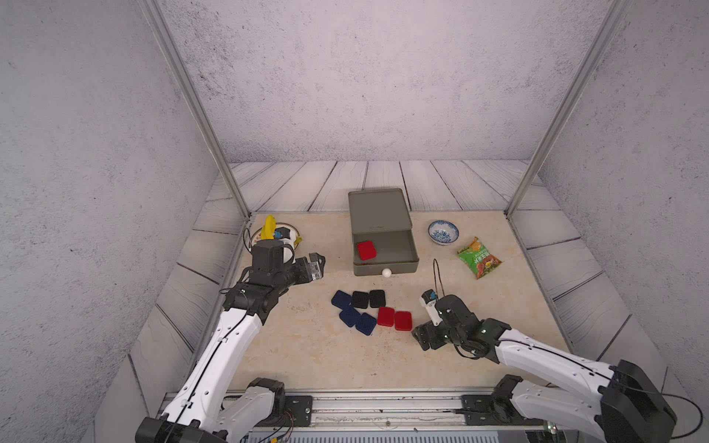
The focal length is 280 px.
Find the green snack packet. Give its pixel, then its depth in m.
(476, 256), 1.012 m
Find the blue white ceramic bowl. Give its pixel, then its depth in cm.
(444, 233), 113.8 cm
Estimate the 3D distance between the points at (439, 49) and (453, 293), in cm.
77.2
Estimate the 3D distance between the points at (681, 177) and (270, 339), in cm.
110.6
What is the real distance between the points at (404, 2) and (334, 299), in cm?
88.1
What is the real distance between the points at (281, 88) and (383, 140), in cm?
37.7
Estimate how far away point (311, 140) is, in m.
1.018
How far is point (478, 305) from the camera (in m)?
0.952
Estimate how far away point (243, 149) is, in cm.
103.6
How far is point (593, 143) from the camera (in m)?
0.818
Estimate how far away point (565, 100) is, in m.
0.887
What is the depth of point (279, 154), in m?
1.057
